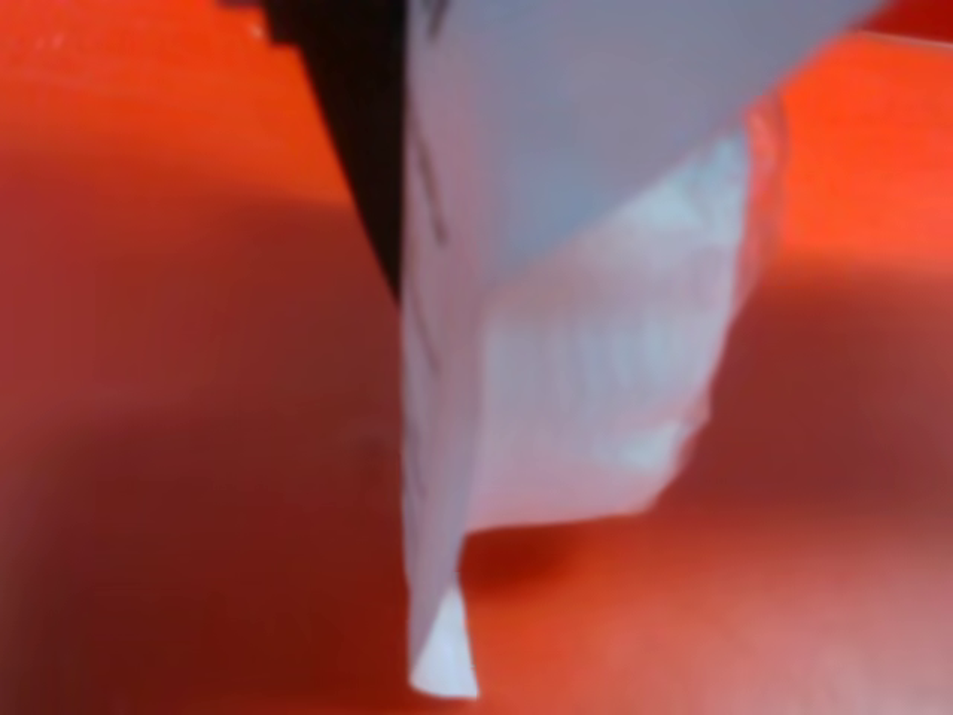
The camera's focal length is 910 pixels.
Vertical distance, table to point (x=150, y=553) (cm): 0
